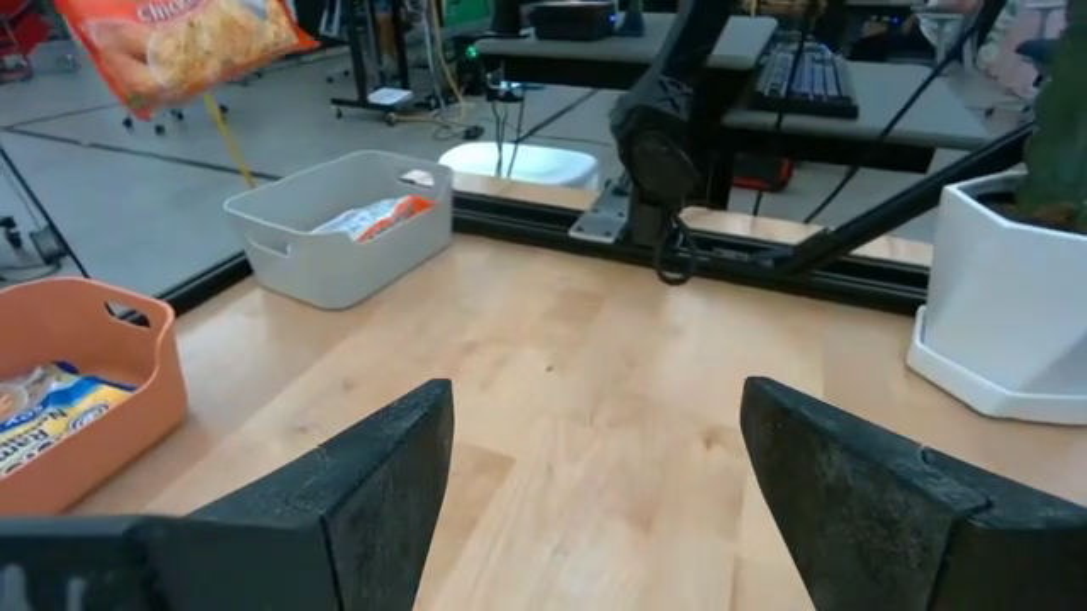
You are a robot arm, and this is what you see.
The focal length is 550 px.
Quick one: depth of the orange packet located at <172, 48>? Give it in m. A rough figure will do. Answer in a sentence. The scene depth at the orange packet located at <172, 48> is 0.37 meters.
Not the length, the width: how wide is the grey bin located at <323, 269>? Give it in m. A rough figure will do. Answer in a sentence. Edge to edge, the grey bin located at <323, 269> spans 0.20 meters.
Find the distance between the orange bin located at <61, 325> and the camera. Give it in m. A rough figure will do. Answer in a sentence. The orange bin located at <61, 325> sits 0.39 meters from the camera.
